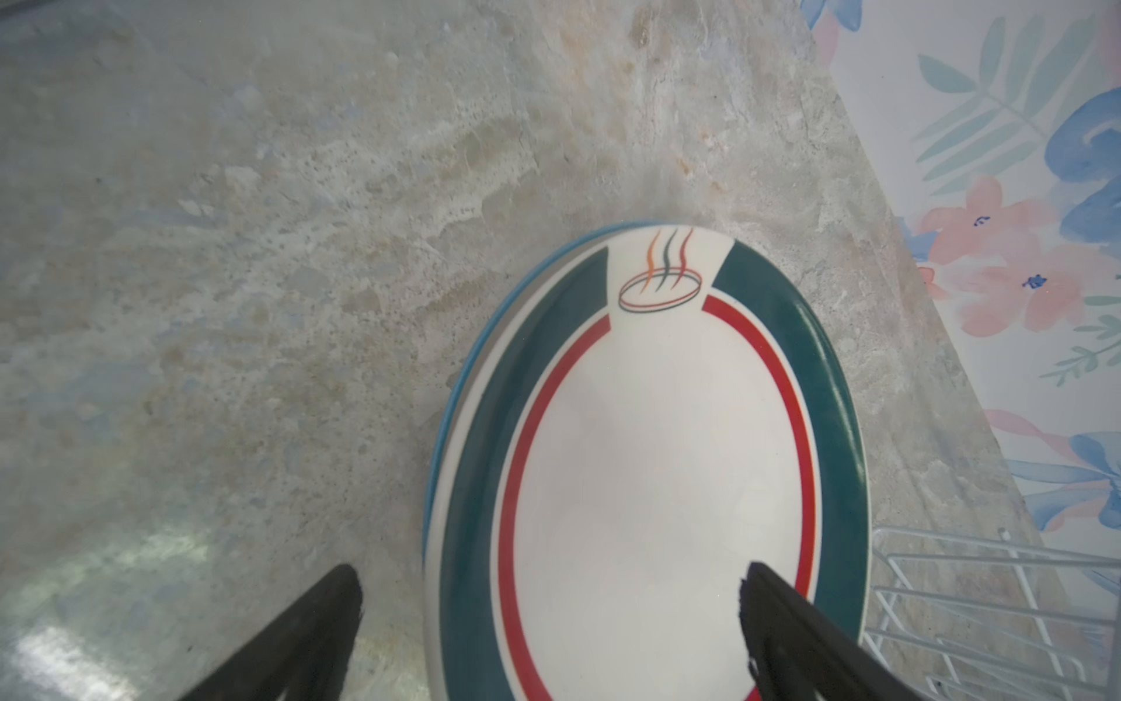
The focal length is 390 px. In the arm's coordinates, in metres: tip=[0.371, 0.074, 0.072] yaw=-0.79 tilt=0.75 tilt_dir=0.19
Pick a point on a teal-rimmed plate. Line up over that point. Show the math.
Teal-rimmed plate: at (655, 485)
Spot straight below the gripper: (511, 557)
Gap right in the picture ≈ 0.071 m
Gap up in the picture ≈ 0.012 m
Picture right, in the arm's axes = (cos(yaw), sin(yaw)) = (cos(-0.79), sin(-0.79)) = (0.704, -0.710)
Picture up, in the arm's axes = (-sin(yaw), cos(yaw)) = (0.710, 0.704)
Move = gap right × picture right + gap up × picture up = 0.071 × (0.704, -0.710) + 0.012 × (0.710, 0.704) = (0.059, -0.042) m
New position = tip + move = (0.371, 0.074) + (0.059, -0.042) = (0.430, 0.032) m
Length of the move = √(0.059² + (-0.042)²) = 0.072 m
Lined up already (within 0.02 m)? 0.072 ≥ 0.02, so no
